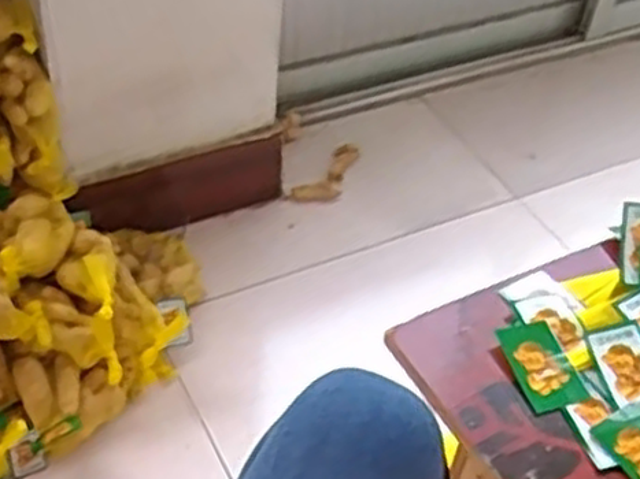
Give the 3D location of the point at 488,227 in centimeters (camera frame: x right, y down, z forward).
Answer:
(25.3, -1.8, 137.3)

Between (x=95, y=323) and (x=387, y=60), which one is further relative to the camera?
(x=387, y=60)

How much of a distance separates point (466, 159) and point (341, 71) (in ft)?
0.836

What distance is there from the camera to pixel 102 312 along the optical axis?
97.6 cm

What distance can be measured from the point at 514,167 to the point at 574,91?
258 millimetres

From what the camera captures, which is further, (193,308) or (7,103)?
(193,308)

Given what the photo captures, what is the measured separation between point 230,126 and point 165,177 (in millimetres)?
115

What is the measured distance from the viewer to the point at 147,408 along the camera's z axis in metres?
1.100

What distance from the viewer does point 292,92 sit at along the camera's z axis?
148.8 cm

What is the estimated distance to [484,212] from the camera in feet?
4.615

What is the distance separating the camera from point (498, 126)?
1558mm

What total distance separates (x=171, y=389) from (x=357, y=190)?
0.451 meters

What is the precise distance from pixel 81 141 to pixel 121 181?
0.283 feet

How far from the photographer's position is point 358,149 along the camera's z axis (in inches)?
56.59

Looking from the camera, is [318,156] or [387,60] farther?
[387,60]

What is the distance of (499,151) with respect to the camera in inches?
59.48

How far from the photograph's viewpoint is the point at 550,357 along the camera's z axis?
57.8cm

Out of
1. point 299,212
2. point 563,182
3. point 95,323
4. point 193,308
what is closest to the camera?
point 95,323

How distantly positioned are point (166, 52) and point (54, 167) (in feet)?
0.703

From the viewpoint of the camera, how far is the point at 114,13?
3.551 ft

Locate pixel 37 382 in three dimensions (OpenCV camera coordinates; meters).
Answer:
(-0.313, 0.159, 1.002)

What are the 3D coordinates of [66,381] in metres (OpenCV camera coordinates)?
(-0.283, 0.158, 1.008)

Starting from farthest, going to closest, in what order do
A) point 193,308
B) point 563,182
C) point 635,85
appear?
1. point 635,85
2. point 563,182
3. point 193,308
